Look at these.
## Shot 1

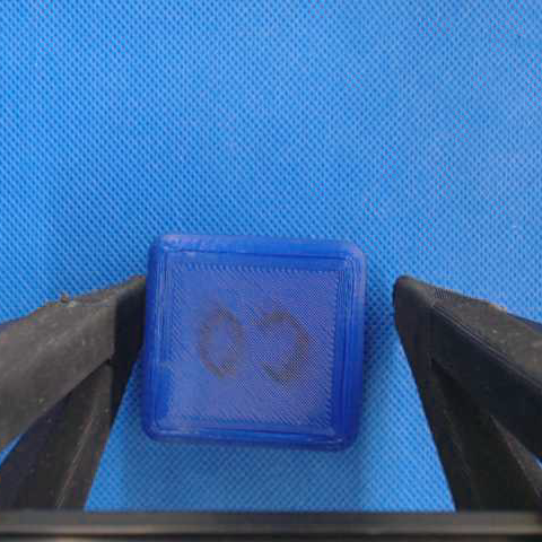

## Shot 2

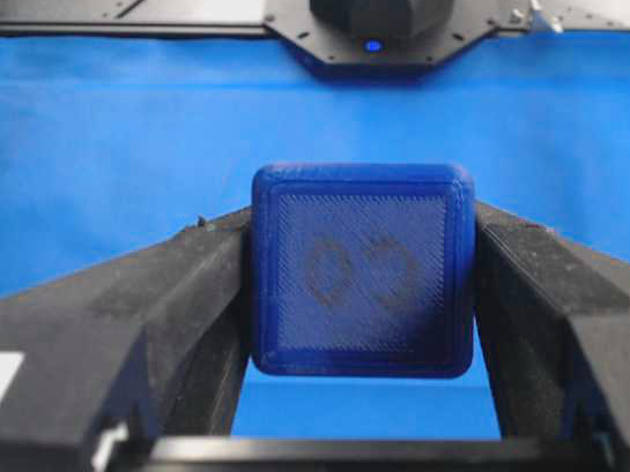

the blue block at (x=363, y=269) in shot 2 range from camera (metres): 0.138
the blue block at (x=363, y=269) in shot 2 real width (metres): 0.041
